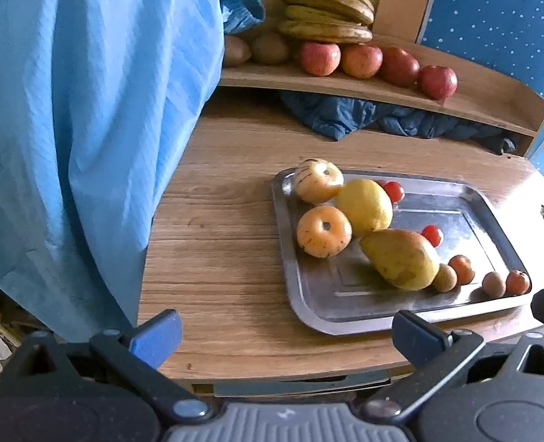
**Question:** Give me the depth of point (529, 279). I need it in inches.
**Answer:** 12.5in

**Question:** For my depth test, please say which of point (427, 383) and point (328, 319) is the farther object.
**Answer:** point (328, 319)

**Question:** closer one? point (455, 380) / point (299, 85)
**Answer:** point (455, 380)

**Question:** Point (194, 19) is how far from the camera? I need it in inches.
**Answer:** 13.2in

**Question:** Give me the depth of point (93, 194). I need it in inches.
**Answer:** 10.5in

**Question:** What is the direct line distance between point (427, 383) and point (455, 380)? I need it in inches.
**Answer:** 0.4in

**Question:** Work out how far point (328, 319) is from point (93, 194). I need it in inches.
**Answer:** 9.4in

